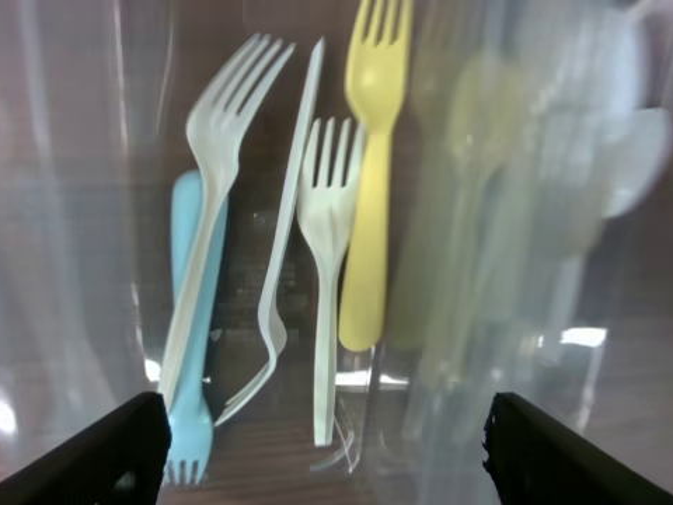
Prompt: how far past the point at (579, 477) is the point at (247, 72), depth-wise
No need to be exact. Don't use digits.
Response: one hundred nineteen millimetres

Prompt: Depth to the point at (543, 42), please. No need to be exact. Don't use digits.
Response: two hundred one millimetres

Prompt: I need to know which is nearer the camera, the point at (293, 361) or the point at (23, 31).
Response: the point at (23, 31)

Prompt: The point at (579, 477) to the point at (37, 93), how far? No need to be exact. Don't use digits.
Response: two hundred six millimetres

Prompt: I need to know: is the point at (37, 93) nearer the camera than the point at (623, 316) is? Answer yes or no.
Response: yes

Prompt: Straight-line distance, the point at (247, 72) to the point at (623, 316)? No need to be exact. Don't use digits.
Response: two hundred thirty-seven millimetres

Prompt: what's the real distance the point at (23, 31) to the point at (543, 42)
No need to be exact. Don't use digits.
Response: two hundred eleven millimetres

